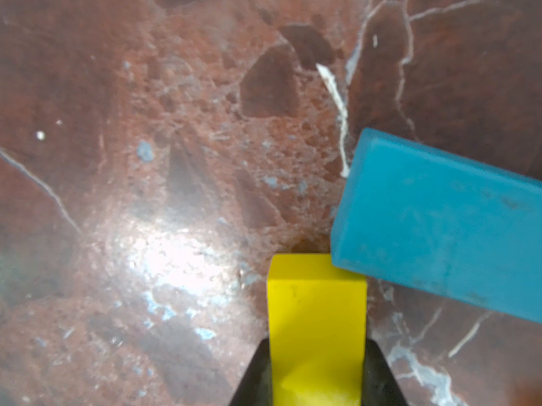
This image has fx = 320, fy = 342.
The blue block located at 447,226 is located 54 millimeters from the end effector's fingertips.
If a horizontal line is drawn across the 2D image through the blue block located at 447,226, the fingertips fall below it.
